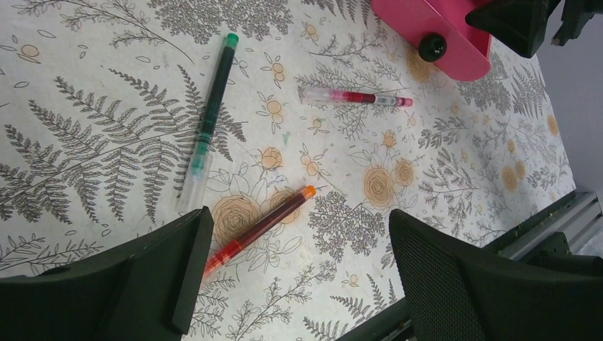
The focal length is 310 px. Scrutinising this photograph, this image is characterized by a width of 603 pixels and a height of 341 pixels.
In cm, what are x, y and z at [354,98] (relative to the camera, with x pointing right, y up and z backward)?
(4.9, 7.2, -29.1)

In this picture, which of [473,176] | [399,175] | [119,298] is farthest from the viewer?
[473,176]

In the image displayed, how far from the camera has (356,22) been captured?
0.324 m

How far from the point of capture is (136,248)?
0.093m

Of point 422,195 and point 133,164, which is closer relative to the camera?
point 133,164

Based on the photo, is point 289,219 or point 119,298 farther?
point 289,219

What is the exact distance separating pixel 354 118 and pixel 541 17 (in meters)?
0.171

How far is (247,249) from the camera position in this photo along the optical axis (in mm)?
221

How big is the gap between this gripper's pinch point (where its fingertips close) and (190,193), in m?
0.086

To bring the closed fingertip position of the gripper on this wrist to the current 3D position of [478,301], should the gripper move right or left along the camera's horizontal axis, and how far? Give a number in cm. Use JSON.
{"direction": "right", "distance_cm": 4.4}

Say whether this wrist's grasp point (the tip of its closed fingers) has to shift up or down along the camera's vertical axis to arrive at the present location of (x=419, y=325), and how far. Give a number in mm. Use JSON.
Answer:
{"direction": "down", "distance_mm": 36}

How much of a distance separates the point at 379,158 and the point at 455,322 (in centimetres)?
23.2

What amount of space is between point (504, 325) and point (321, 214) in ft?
0.649

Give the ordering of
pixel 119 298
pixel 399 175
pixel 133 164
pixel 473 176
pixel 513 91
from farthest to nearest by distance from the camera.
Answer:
pixel 513 91 > pixel 473 176 > pixel 399 175 > pixel 133 164 > pixel 119 298

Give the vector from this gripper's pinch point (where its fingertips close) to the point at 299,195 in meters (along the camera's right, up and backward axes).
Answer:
(0.000, 0.001, -0.093)

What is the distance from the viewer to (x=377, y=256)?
28.3cm

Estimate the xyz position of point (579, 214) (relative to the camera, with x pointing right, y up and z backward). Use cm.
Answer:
(49.9, -7.3, -54.5)

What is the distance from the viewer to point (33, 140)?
169 mm

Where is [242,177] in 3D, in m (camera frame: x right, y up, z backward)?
(-0.045, -0.003, -0.228)

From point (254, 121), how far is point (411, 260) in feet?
0.545

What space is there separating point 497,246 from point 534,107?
0.285 m

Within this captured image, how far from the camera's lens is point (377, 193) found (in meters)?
0.296

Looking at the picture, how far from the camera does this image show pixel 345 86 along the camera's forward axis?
300 mm

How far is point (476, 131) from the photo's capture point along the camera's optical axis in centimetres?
41.2

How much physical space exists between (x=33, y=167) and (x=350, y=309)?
24.1 cm

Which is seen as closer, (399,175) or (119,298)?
(119,298)

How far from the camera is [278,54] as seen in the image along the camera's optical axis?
10.41 inches
